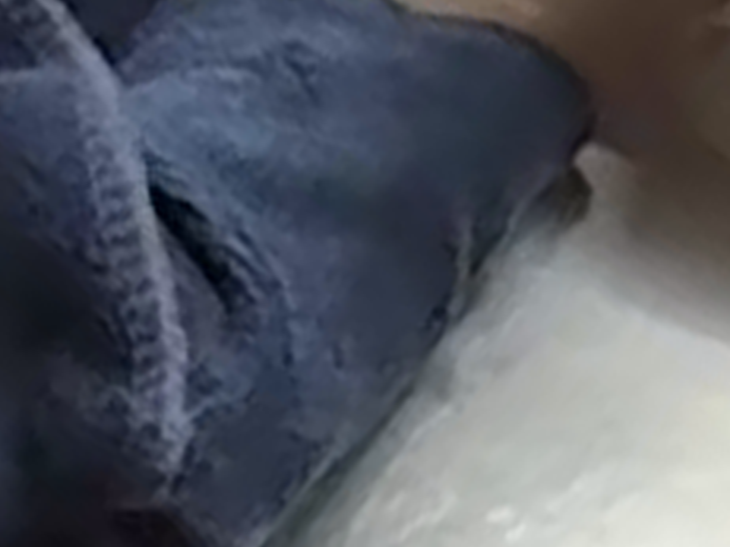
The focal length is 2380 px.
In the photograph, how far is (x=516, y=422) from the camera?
0.363 metres

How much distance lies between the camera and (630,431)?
0.363 metres

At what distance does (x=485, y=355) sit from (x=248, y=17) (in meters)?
0.064

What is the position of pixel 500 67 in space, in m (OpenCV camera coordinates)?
(0.021, -0.031, 0.361)

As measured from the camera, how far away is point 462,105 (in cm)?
35.5

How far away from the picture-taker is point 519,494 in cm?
35.7

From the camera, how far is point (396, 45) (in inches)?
13.97

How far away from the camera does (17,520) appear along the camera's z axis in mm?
327

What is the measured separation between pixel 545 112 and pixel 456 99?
0.018 meters

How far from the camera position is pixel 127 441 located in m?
0.305

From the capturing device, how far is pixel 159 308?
1.029 feet

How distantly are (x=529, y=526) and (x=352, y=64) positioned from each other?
0.238 feet

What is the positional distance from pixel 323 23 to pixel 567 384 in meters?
0.067

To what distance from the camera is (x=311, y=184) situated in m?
0.336

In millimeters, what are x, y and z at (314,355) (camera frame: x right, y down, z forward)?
(-7, 11, 329)

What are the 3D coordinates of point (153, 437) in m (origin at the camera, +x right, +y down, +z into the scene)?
(-0.027, 0.021, 0.304)
